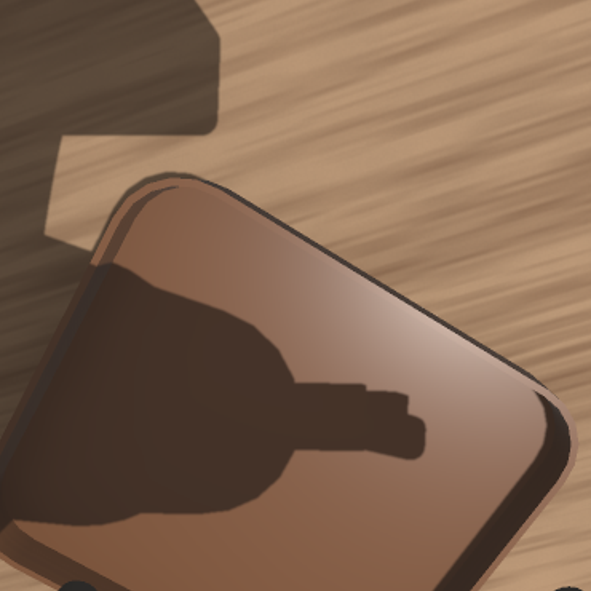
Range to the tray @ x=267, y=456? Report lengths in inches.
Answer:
Somewhere near 7 in.
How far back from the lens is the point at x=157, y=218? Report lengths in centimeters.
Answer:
It's roughly 17 cm from the lens.
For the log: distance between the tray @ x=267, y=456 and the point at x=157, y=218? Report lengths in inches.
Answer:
Somewhere around 3 in.
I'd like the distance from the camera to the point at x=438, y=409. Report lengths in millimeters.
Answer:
It's roughly 175 mm from the lens.
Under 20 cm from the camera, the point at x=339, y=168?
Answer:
Yes.
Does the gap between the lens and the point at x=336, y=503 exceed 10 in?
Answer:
No.
